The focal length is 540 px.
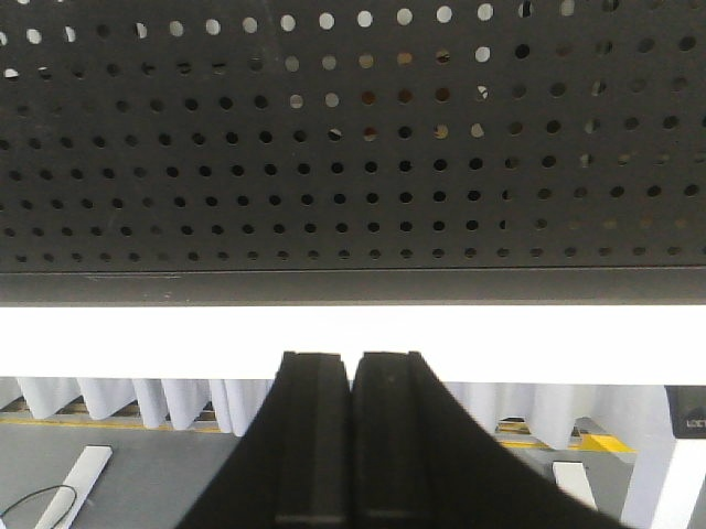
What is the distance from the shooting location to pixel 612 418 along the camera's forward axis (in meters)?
1.203

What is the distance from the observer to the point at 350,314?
288mm

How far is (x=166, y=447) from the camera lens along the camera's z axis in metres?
1.285

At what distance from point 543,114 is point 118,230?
0.717 ft

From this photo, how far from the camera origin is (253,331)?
11.47 inches

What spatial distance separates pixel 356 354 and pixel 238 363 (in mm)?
62

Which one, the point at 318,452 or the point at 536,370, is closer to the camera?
the point at 318,452

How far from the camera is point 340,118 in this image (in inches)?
9.81

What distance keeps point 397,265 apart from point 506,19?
126mm

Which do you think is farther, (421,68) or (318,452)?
(421,68)

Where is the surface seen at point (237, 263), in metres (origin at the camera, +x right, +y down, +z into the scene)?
(-0.062, 0.009, 0.293)

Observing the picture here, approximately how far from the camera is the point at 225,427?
1.273 metres

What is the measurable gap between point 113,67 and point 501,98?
0.575 feet

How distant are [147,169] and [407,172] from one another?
128 mm

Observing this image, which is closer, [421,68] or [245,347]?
[421,68]

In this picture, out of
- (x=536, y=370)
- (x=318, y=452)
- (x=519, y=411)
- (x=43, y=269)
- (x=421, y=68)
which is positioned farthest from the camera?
(x=519, y=411)

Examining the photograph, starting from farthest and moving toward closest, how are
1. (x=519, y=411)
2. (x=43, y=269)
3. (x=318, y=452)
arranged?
(x=519, y=411)
(x=43, y=269)
(x=318, y=452)

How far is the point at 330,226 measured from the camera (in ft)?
0.913

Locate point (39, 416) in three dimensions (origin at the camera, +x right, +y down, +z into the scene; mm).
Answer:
(-766, 415, 1346)

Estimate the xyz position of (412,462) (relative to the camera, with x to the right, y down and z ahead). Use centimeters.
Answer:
(0.8, 3.1, 7.8)

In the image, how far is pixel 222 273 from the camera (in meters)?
0.297

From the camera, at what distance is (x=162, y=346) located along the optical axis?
291mm

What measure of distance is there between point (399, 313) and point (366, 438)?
20.4 cm
